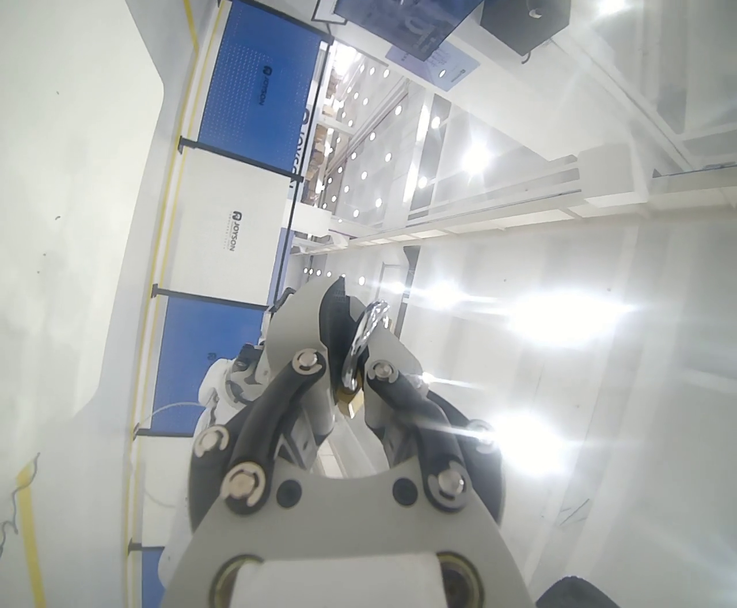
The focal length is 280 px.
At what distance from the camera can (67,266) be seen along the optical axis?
329 millimetres

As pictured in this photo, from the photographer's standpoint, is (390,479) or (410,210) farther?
(410,210)

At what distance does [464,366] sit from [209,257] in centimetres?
414.8

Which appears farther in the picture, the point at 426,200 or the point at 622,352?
the point at 426,200

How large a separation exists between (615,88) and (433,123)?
102.18 inches

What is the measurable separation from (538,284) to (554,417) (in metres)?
1.89

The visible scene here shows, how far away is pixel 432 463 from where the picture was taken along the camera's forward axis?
6.5cm

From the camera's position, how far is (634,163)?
2857 millimetres

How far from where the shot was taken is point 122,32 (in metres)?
0.30

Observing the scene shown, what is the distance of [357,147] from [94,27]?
647.5cm

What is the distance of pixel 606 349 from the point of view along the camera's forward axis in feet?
10.99

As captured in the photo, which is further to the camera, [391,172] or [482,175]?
[391,172]

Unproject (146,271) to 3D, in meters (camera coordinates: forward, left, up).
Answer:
(2.337, 1.845, 0.285)

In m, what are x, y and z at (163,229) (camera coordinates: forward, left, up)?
(2.423, 1.753, 0.674)

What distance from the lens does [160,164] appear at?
2.14 metres

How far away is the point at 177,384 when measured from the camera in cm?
271.1

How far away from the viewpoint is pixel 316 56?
2.63 metres

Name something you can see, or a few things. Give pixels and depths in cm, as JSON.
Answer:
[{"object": "blue-and-white partition panels", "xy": [236, 230], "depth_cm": 269.1}]
